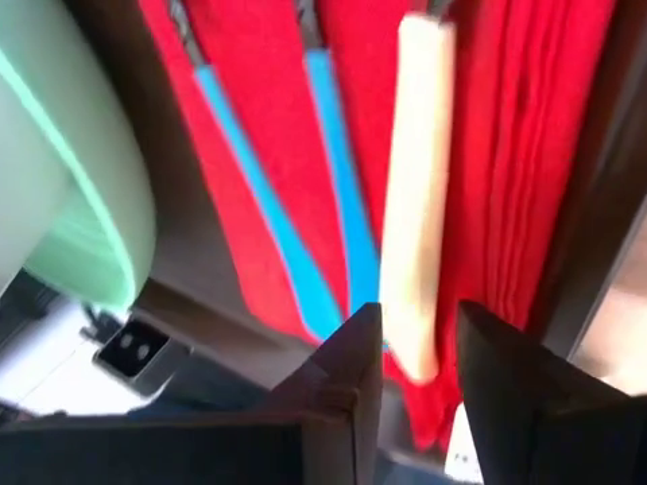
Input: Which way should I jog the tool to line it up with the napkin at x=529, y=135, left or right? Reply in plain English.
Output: In the photo, the napkin at x=529, y=135 is found to the right of the gripper.
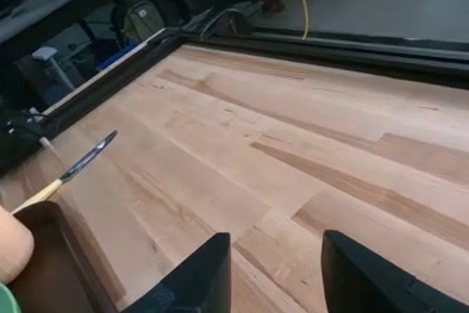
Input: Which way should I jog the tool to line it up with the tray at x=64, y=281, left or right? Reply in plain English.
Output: In the photo, the tray at x=64, y=281 is found to the left of the gripper.
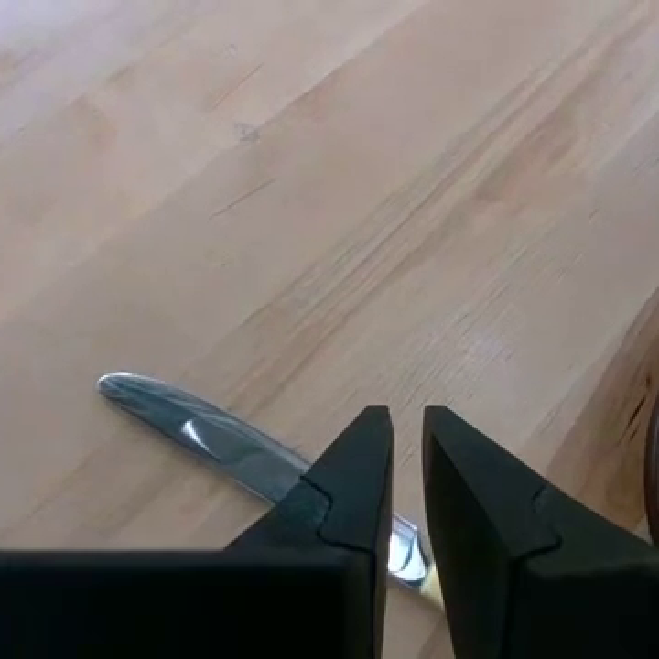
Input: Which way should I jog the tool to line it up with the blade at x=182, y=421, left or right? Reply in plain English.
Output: In the photo, the blade at x=182, y=421 is found to the left of the gripper.
